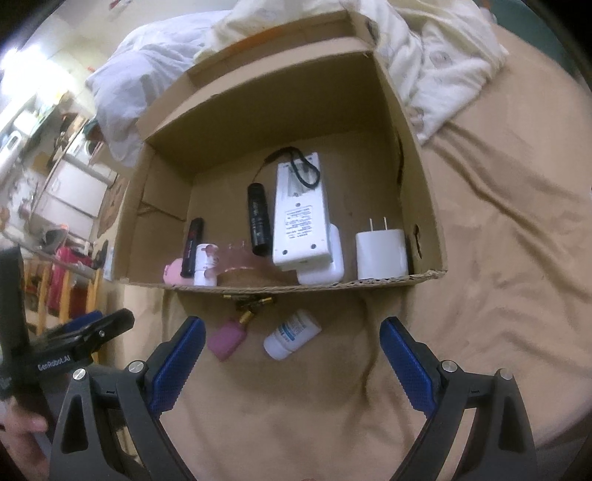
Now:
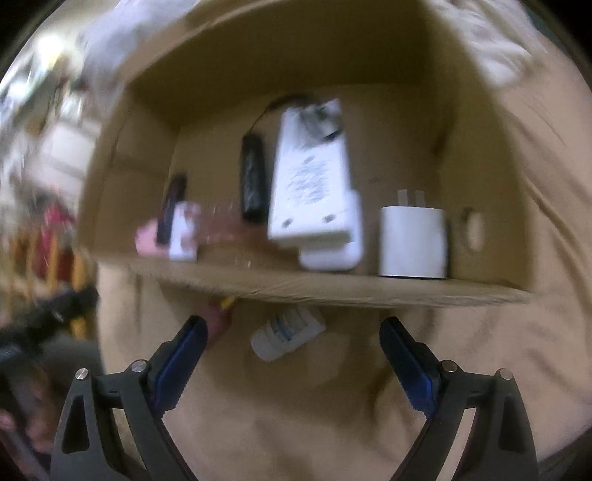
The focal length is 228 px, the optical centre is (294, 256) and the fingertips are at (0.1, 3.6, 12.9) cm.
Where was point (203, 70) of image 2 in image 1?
[211, 132]
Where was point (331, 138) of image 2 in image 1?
[314, 186]
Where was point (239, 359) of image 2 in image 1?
[254, 361]
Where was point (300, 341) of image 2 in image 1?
[302, 341]
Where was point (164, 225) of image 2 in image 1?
[188, 260]
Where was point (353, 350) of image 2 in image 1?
[345, 345]
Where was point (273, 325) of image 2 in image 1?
[280, 330]
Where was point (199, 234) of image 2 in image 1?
[219, 266]
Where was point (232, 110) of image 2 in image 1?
[237, 162]
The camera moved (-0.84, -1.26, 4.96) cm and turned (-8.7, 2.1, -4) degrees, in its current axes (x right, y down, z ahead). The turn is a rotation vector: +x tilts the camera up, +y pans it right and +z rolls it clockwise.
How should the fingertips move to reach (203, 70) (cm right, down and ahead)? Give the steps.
In image 1: (211, 132)
Lens distortion: too large to triangulate
Depth ≈ 13.9 cm
Right of the camera ≈ -8.1 cm
Down from the camera ≈ -16.5 cm
From the fingertips = (right, down, depth) - fingertips = (-8.1, -16.5, 13.9) - (0.1, 3.6, 12.9) = (-8.2, -20.1, 1.0) cm
Between the fingers? no
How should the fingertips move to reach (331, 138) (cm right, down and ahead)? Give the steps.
In image 1: (314, 186)
Lens distortion: too large to triangulate
Depth ≈ 13.3 cm
Right of the camera ≈ 2.4 cm
Down from the camera ≈ -7.7 cm
From the fingertips = (right, down, depth) - fingertips = (2.4, -7.7, 13.3) - (0.1, 3.6, 12.9) = (2.3, -11.3, 0.4) cm
Between the fingers? no
